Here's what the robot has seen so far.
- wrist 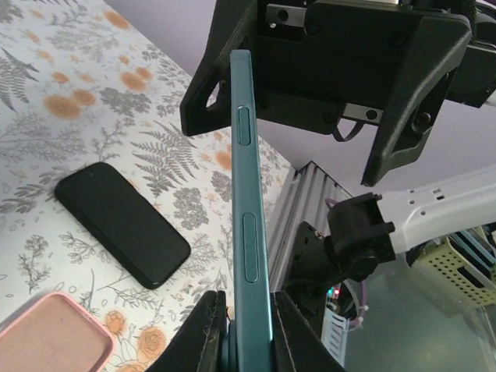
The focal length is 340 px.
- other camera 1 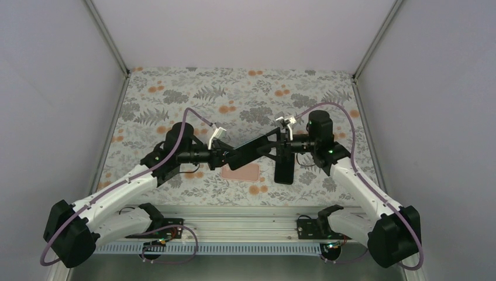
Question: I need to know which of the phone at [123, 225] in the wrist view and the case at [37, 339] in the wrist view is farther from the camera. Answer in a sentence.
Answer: From the camera's viewpoint, the farther of the phone at [123, 225] in the wrist view and the case at [37, 339] in the wrist view is the phone.

